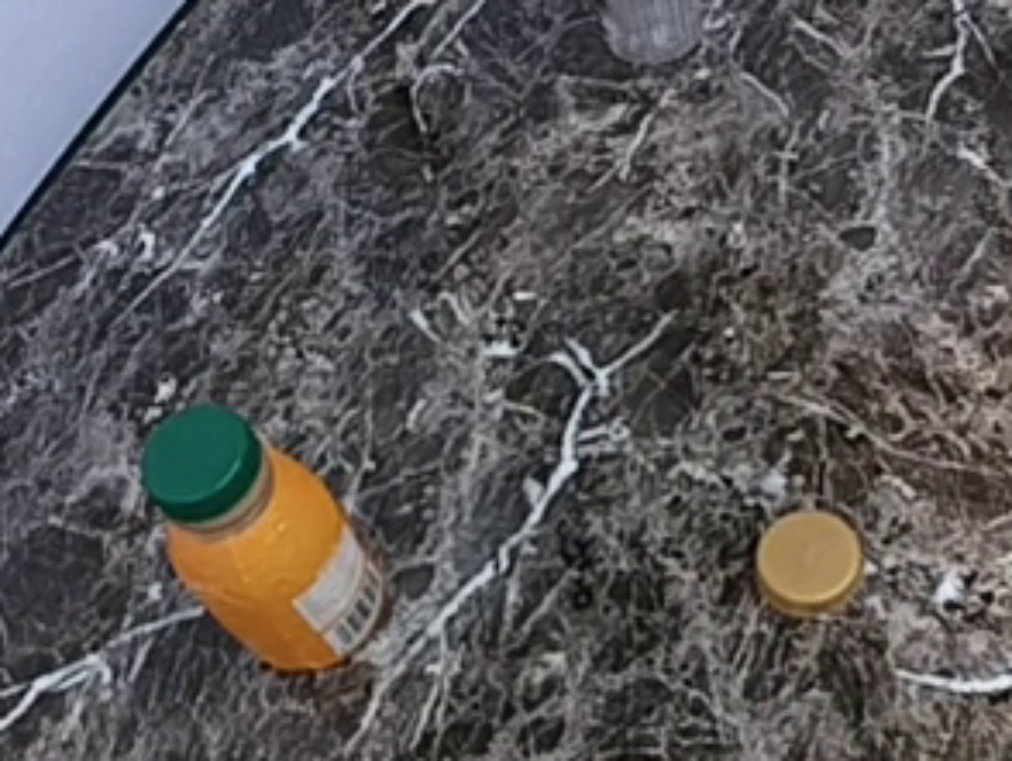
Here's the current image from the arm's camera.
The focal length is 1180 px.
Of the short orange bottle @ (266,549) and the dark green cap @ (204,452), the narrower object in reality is the dark green cap.
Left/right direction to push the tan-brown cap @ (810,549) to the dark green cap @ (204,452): left.
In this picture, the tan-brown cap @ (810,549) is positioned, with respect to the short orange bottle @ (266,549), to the right.
